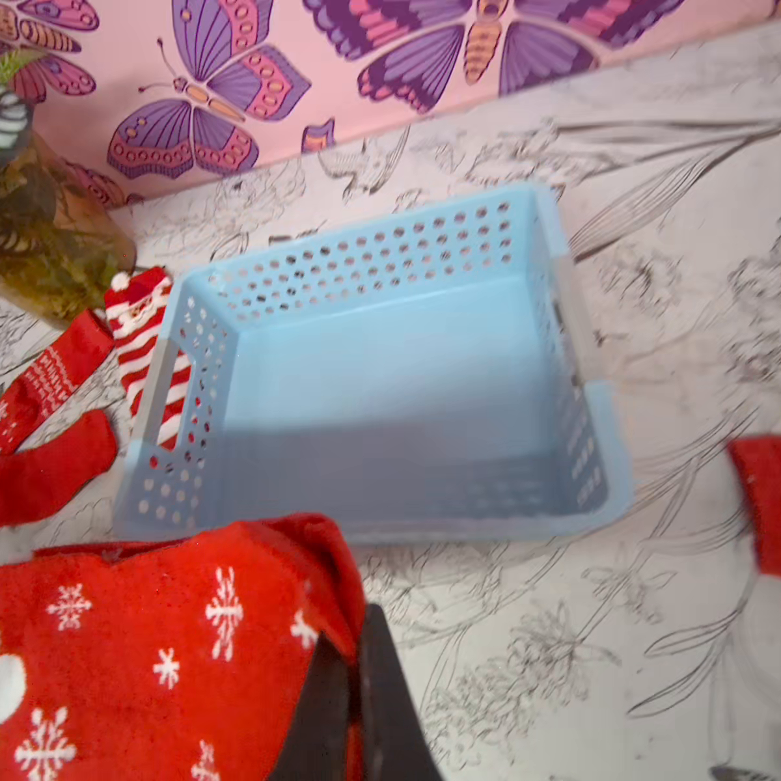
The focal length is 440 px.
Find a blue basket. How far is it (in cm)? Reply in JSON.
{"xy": [399, 397], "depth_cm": 34.5}
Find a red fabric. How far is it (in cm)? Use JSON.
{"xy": [26, 483], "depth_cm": 42.5}
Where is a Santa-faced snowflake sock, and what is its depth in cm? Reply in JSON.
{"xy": [39, 392], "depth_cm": 49.5}
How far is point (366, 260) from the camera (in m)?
0.349
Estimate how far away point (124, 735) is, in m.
0.126
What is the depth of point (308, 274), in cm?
36.4
